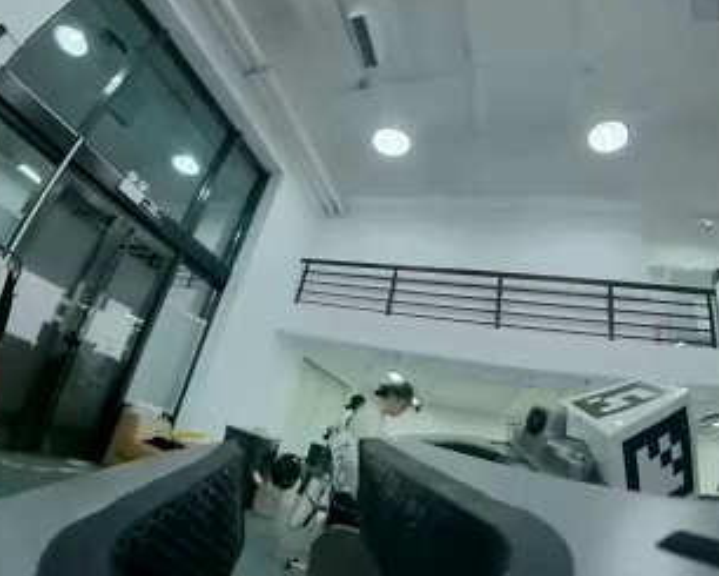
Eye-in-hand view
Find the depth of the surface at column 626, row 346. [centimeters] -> 467.6 cm or so.
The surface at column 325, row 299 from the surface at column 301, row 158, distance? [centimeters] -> approx 240.7 cm
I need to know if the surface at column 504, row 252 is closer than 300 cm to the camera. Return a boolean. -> false
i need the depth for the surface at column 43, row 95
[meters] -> Estimated at 2.171 m.
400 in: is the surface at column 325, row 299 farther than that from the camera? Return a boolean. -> false
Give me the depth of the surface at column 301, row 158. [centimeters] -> Roughly 558.7 cm from the viewpoint.
